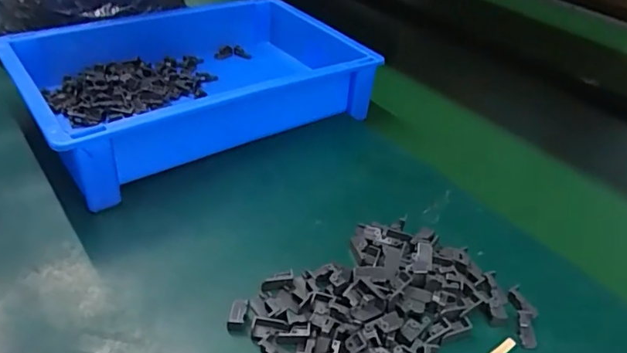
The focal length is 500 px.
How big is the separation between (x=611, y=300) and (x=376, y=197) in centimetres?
18.8

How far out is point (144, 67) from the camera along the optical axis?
1.686ft

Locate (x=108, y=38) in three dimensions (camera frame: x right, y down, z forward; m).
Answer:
(-0.199, -0.135, 0.494)

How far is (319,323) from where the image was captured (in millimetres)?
320

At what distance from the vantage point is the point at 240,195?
1.379ft

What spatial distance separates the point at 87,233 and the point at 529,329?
31.4 cm

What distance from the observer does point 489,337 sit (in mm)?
323

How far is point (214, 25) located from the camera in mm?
554

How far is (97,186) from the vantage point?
371 mm

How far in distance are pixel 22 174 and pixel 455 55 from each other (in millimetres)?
592

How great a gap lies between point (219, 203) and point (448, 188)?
0.20 metres

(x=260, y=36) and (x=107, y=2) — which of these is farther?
(x=260, y=36)

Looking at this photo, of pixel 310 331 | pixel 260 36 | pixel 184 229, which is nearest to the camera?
pixel 310 331

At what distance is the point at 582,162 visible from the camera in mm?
580

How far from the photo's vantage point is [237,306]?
1.091 ft

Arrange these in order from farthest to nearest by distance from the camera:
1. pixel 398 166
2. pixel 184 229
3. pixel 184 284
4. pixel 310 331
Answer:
pixel 398 166 → pixel 184 229 → pixel 184 284 → pixel 310 331

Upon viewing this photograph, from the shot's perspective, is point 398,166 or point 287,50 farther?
point 287,50

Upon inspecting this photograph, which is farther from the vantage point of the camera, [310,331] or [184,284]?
[184,284]

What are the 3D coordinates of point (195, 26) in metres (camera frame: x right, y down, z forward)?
(-0.126, -0.161, 0.539)

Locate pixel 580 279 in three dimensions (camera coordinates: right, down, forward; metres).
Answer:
(0.194, 0.075, 0.363)

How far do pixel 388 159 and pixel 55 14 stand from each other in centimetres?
33.8

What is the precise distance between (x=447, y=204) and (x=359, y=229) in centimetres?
8.8

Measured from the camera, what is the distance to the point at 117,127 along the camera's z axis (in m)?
0.36
